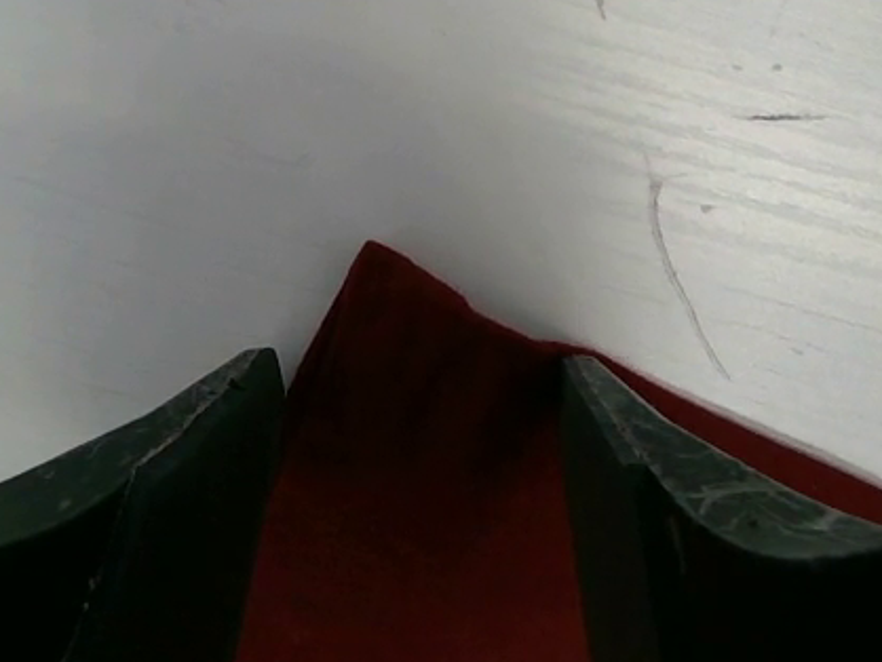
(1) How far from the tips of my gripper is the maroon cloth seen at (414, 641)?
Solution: 0.059 m.
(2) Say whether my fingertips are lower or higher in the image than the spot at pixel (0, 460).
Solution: Higher.
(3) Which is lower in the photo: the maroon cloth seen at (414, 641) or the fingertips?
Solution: The maroon cloth seen at (414, 641).
